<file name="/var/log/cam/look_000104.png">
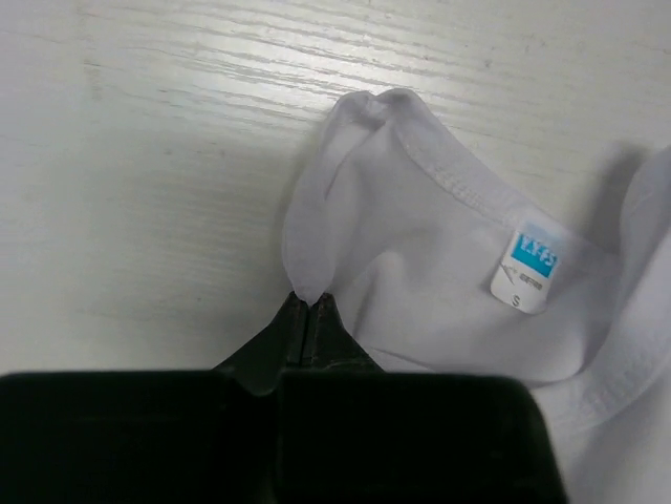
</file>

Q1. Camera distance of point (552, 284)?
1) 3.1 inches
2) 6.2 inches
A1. 2

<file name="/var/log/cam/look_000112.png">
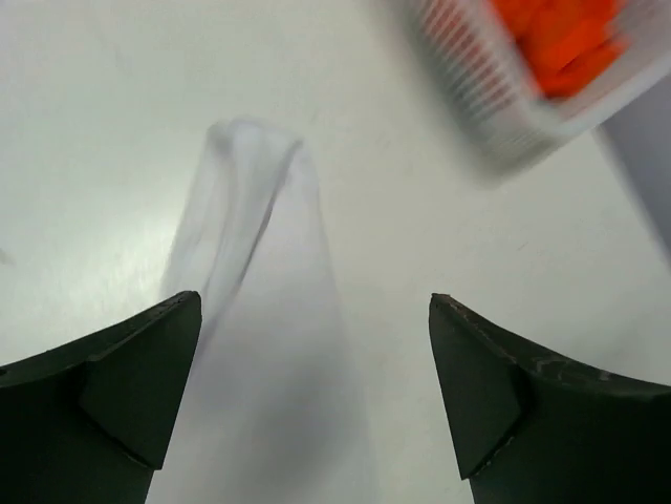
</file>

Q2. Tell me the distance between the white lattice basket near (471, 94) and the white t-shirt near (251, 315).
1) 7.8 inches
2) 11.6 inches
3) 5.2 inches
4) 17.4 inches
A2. 2

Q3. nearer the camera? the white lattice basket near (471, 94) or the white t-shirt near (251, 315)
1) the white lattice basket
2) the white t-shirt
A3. 2

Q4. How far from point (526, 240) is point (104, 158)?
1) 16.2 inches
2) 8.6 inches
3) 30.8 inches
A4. 1

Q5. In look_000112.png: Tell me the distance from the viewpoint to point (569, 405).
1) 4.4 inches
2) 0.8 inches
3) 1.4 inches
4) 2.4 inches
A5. 4

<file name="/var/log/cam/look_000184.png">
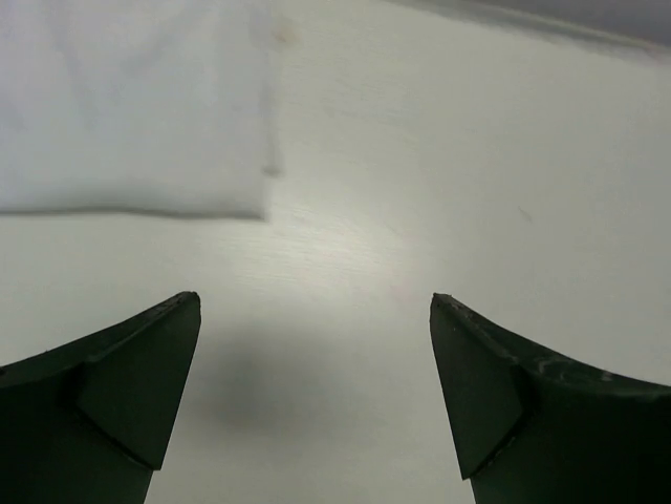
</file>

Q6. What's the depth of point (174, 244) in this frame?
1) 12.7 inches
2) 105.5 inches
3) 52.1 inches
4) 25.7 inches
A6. 1

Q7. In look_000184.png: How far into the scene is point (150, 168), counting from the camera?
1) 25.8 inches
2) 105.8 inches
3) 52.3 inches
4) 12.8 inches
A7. 4

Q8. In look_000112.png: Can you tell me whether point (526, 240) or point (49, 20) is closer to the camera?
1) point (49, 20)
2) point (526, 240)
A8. 1

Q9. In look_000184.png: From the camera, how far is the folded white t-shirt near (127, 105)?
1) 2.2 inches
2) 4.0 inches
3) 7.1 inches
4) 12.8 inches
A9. 4

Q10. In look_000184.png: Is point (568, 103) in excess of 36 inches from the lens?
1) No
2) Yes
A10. 1

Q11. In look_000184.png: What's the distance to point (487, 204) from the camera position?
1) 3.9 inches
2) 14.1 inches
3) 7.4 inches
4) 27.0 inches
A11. 2

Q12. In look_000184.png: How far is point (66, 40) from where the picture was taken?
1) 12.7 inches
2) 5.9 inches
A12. 1

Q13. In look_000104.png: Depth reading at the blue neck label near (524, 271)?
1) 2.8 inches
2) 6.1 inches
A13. 2

